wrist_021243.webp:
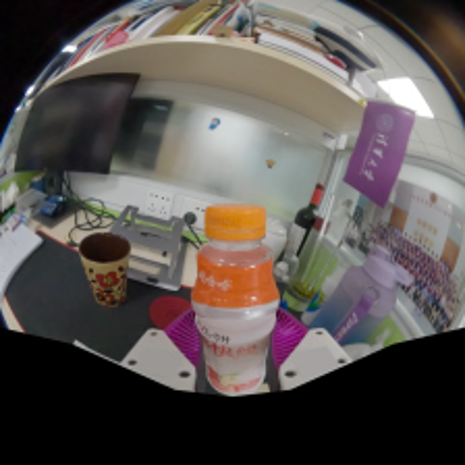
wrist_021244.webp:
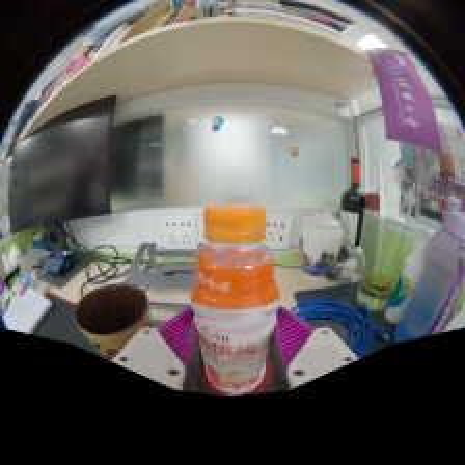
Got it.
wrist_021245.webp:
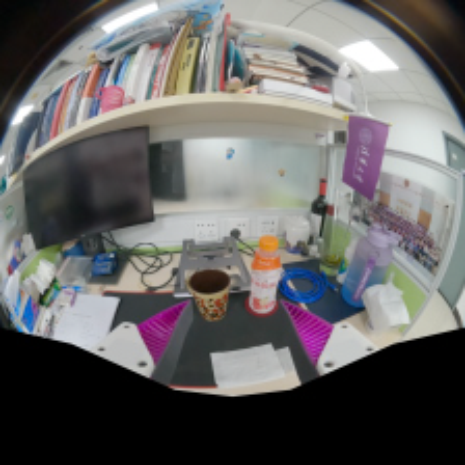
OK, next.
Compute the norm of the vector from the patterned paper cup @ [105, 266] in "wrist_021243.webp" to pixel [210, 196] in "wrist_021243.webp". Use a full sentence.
The direct distance between the patterned paper cup @ [105, 266] in "wrist_021243.webp" and pixel [210, 196] in "wrist_021243.webp" works out to 38.0cm.
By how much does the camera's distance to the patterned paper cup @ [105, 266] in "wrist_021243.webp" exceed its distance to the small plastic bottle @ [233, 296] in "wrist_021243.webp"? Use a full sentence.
Relative to the camera, the patterned paper cup @ [105, 266] in "wrist_021243.webp" is deeper than the small plastic bottle @ [233, 296] in "wrist_021243.webp" by 10.0cm.
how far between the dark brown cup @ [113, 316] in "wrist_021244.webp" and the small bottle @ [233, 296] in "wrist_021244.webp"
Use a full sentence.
distance from the dark brown cup @ [113, 316] in "wrist_021244.webp" to the small bottle @ [233, 296] in "wrist_021244.webp" is roughly 18.6cm
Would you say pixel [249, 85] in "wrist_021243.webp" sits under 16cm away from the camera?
no
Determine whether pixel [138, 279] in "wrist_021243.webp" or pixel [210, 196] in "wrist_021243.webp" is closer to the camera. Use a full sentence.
Between pixel [138, 279] in "wrist_021243.webp" and pixel [210, 196] in "wrist_021243.webp", the one closer to the camera is pixel [138, 279] in "wrist_021243.webp".
